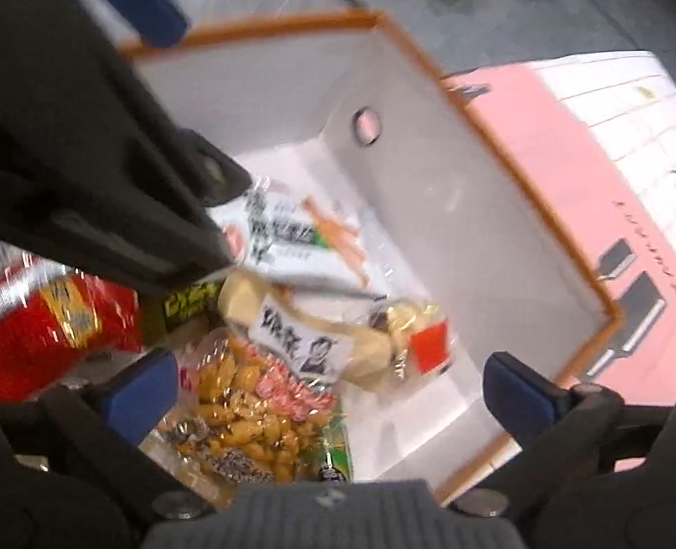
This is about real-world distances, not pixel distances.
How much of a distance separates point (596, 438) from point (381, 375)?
6.80 inches

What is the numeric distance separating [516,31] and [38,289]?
164.5 cm

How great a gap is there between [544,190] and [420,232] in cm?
18.7

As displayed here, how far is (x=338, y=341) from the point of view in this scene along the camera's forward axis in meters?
0.244

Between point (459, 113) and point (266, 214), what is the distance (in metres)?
0.114

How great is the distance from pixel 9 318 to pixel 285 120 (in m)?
0.202

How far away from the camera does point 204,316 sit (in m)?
0.227

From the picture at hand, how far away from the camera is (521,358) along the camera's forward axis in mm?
274

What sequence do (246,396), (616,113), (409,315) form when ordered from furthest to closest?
1. (616,113)
2. (409,315)
3. (246,396)

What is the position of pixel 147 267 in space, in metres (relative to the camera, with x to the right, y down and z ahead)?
(-0.035, -0.001, 0.091)

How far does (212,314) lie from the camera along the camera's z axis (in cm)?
22.6

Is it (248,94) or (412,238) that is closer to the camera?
(248,94)

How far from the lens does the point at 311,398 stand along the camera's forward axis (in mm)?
229

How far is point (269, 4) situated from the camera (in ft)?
3.485

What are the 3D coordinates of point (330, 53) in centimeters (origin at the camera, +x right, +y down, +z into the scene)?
(-0.4, -12.3, 26.8)

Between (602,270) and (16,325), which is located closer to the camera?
(16,325)

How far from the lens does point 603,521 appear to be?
5.2 cm

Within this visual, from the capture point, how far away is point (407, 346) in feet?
0.821

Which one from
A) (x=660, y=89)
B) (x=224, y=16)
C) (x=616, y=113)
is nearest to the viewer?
(x=616, y=113)

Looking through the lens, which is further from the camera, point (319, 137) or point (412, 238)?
point (319, 137)

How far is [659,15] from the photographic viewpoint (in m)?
2.550

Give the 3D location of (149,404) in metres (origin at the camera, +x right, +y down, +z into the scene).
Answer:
(-0.042, 0.030, 0.108)

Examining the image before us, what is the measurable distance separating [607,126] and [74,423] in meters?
0.622
